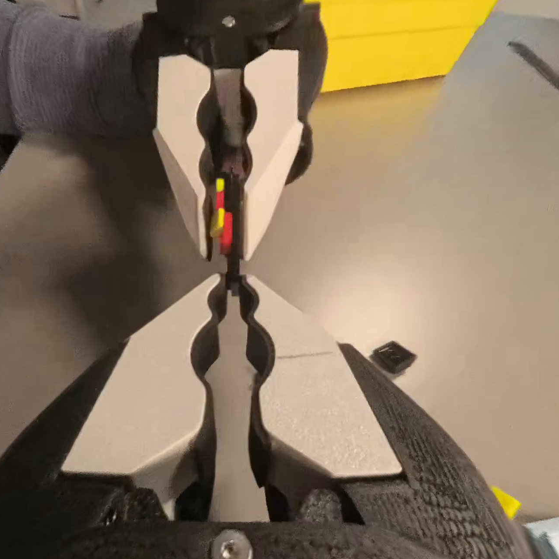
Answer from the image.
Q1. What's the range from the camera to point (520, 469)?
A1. It's about 7.1 inches away.

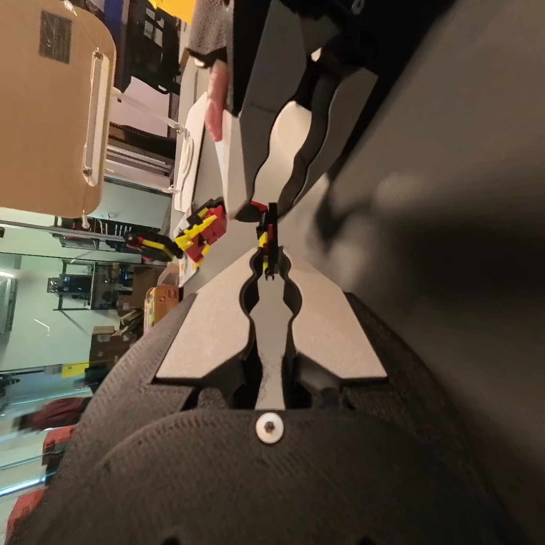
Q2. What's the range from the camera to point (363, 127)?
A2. It's about 5.7 inches away.

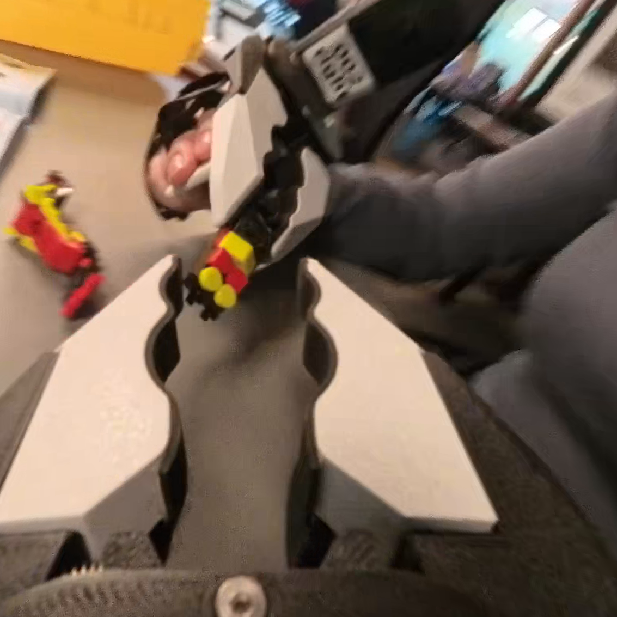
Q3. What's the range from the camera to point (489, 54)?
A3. It's about 202.7 inches away.

